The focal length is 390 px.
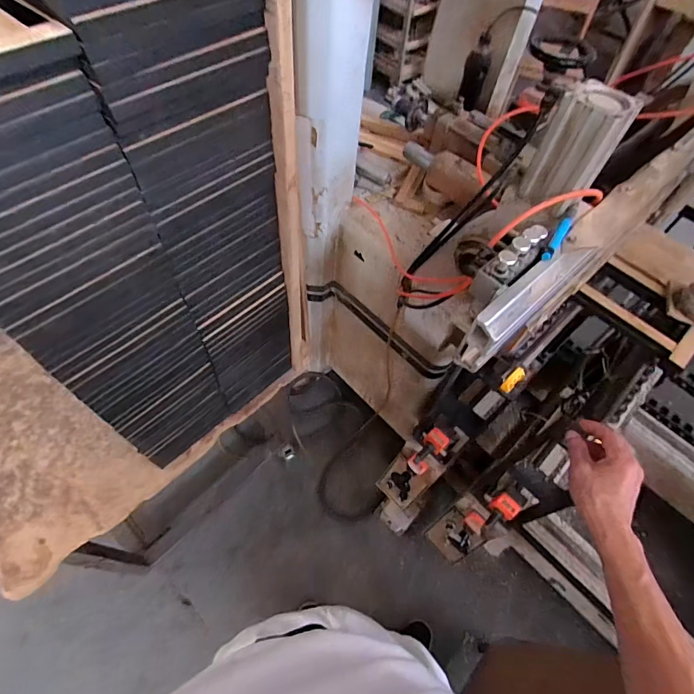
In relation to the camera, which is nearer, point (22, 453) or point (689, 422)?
point (22, 453)

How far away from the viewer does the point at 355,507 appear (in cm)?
158.0

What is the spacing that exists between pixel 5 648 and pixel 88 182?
1486 mm

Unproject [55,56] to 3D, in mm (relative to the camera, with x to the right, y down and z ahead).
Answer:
(-225, -225, 304)

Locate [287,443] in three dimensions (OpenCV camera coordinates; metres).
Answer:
(-0.232, 0.376, 1.539)

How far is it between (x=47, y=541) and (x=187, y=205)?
0.718m

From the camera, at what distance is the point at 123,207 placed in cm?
41.5

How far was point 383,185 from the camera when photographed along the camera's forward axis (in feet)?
3.614

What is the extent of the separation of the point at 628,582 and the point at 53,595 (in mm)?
1569

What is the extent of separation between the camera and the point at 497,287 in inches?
16.96

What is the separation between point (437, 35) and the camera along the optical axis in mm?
1396

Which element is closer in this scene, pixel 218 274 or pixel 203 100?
pixel 203 100

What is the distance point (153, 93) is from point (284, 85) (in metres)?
0.147

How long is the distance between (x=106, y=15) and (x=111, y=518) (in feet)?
2.659

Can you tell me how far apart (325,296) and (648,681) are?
1.132 m

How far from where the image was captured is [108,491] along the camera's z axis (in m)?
0.827

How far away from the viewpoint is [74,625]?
3.999 feet

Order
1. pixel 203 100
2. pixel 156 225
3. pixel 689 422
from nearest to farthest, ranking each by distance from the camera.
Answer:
pixel 203 100 → pixel 156 225 → pixel 689 422

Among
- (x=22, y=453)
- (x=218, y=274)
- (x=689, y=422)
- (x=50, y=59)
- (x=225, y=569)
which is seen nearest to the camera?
(x=50, y=59)

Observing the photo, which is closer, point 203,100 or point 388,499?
point 203,100

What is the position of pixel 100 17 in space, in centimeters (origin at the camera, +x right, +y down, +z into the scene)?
(-18.9, -25.3, 30.2)

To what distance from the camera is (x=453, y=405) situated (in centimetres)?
99.9

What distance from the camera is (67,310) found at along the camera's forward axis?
44.0cm
